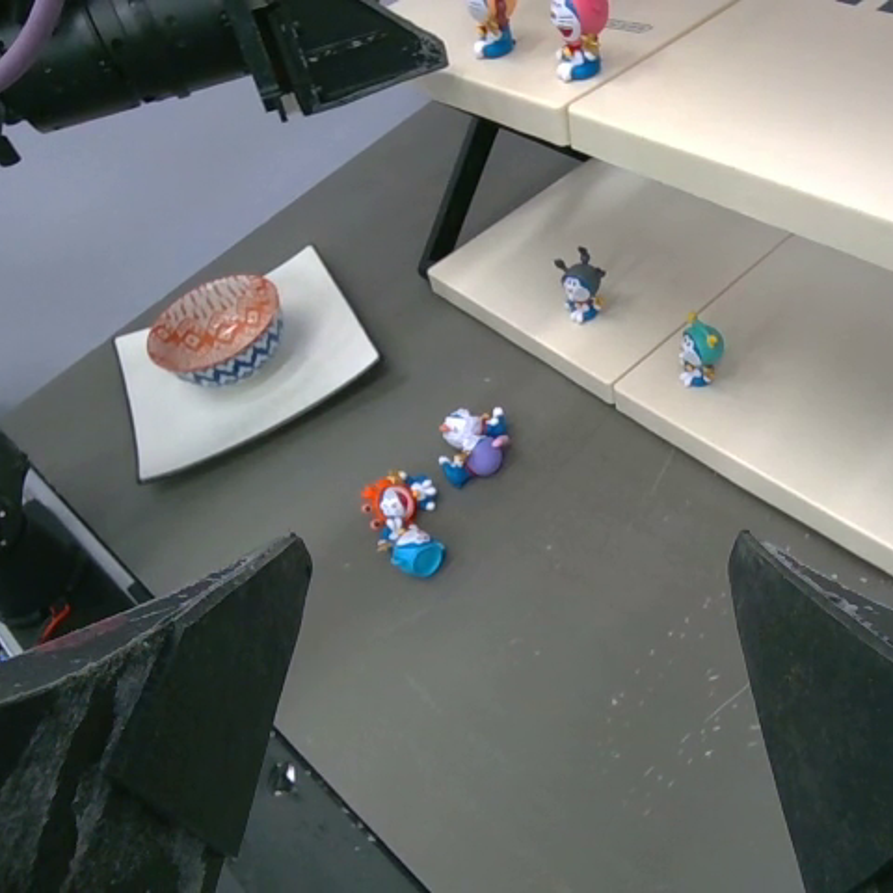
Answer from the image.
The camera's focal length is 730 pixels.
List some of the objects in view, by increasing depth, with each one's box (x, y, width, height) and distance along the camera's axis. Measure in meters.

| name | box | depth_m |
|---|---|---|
| small cartoon figurine | [679, 313, 47, 74] | 0.475 |
| small cartoon figurine | [361, 471, 84, 108] | 0.498 |
| small cartoon figurine | [439, 407, 71, 82] | 0.511 |
| small cartoon figurine | [554, 247, 52, 77] | 0.542 |
| white square plate | [115, 247, 265, 235] | 0.610 |
| orange patterned bowl | [147, 275, 136, 112] | 0.647 |

